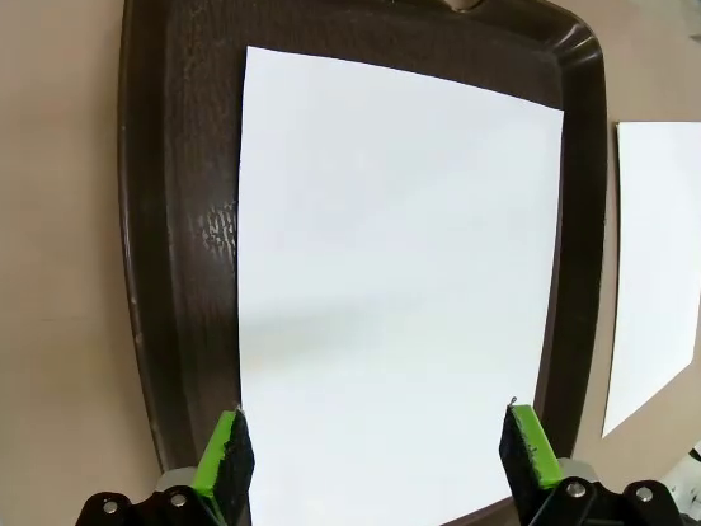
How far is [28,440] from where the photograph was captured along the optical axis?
171 millimetres

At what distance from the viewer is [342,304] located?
9.23 inches

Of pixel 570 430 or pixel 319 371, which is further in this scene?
pixel 570 430

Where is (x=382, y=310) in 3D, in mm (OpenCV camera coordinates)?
(17, 26, 245)

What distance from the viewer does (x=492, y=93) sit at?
255mm

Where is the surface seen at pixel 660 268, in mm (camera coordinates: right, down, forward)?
(311, 2, 387)

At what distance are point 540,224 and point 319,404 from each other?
0.184 m

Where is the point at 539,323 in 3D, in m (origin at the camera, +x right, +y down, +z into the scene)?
(0.133, 0.042, 0.303)

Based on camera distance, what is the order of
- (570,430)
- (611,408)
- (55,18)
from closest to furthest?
(55,18), (570,430), (611,408)

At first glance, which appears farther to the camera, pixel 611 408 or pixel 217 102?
pixel 611 408

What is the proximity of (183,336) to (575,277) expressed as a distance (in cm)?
25.7

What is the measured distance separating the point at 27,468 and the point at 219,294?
0.137 metres

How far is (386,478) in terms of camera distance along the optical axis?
0.872 feet

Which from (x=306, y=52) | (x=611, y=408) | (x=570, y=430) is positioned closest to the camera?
(x=306, y=52)

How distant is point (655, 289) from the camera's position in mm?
387

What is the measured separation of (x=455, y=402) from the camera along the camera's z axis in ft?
0.918

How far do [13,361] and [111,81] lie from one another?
13.2cm

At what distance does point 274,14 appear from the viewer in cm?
19.5

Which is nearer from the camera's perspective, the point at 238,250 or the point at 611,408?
the point at 238,250

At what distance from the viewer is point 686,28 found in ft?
6.585

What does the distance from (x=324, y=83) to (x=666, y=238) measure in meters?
0.374

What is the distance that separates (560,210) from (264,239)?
206 mm

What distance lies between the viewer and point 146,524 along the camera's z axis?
82 mm
